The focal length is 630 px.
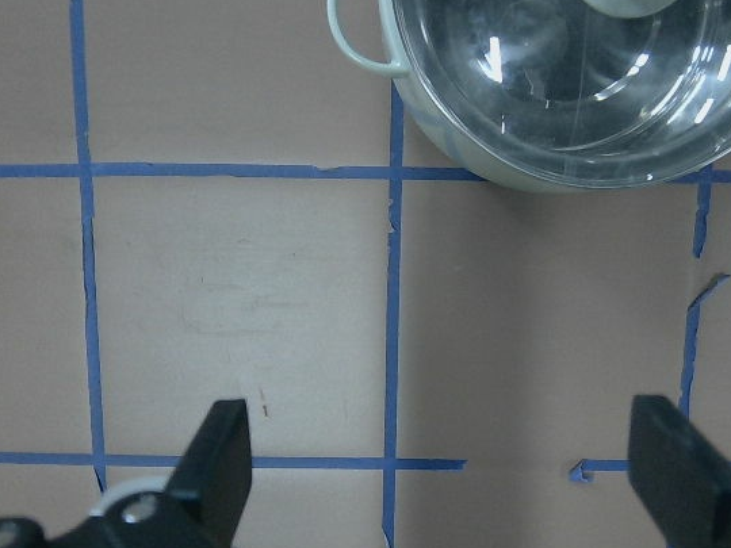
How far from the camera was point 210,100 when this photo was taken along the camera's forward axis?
0.48 meters

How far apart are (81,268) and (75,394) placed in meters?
0.10

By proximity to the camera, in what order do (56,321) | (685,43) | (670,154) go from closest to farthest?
(670,154)
(685,43)
(56,321)

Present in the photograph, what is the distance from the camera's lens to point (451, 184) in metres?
0.49

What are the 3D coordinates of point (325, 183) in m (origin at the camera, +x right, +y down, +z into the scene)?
(-0.031, -0.070, 0.490)

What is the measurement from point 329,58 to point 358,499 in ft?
1.16

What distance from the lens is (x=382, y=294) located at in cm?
50.2

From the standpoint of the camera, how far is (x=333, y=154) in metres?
0.49

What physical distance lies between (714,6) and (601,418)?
31.4 centimetres

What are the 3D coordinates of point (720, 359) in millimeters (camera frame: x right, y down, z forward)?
(286, 69, 499)

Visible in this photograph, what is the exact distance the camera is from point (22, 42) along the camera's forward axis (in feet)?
1.58

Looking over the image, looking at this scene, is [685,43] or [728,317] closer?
[685,43]

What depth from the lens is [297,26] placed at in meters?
0.47

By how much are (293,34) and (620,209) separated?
0.931 feet

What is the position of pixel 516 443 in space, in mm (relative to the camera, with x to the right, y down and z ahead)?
(124, 139, 517)

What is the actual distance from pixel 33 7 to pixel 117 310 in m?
0.24

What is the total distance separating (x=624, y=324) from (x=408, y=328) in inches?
6.81

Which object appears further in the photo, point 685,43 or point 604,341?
point 604,341

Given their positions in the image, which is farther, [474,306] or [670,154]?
[474,306]

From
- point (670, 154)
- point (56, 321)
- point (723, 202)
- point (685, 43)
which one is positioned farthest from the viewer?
point (56, 321)

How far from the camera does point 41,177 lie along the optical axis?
49.8cm

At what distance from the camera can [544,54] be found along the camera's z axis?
420 mm

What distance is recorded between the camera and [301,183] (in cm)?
49.1
